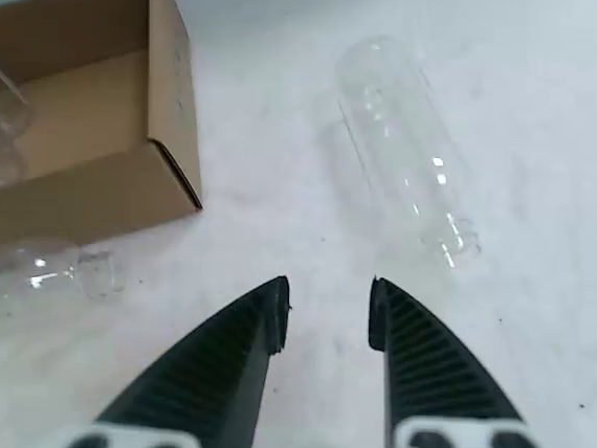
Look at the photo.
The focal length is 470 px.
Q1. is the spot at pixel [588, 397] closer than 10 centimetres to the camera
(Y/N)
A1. N

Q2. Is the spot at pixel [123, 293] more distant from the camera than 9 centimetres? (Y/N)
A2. Y

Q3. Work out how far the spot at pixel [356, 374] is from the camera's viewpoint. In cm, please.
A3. 18.2 centimetres

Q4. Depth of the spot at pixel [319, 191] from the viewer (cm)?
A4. 23.0 centimetres

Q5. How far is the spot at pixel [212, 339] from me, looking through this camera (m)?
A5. 0.107 metres

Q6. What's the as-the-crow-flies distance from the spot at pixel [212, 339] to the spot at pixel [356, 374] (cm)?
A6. 9.2 centimetres

